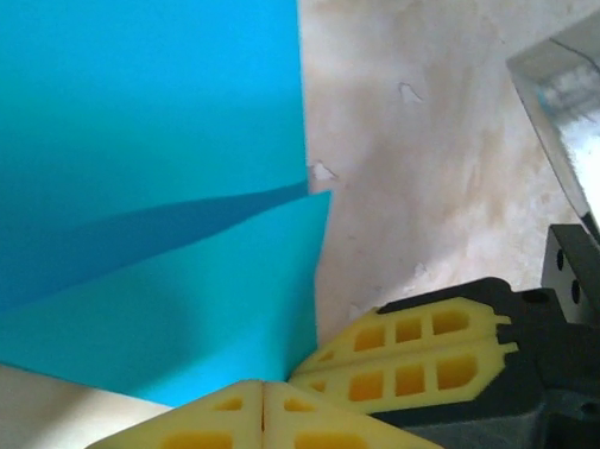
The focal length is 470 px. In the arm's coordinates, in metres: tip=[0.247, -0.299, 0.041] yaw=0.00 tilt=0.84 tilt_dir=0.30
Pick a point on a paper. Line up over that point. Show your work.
Paper: at (101, 124)
Spot straight below the gripper: (184, 361)
Offset right in the picture ≈ -0.017 m
Offset up in the picture ≈ 0.055 m
Picture right, in the arm's axes = (cos(yaw), sin(yaw)) = (cos(0.00), sin(0.00)) = (1.000, 0.000)
Picture up, in the arm's axes = (-sin(yaw), cos(yaw)) = (0.000, 1.000)
Move = offset right × picture right + offset up × picture up = -0.017 × (1.000, 0.000) + 0.055 × (0.000, 1.000) = (-0.017, 0.055) m
New position = tip + move = (0.247, -0.299) + (-0.017, 0.055) = (0.230, -0.244) m
Length of the move = √((-0.017)² + 0.055²) = 0.058 m
Lined up to begin with (within 0.02 m)? 0.058 ≥ 0.02, so no
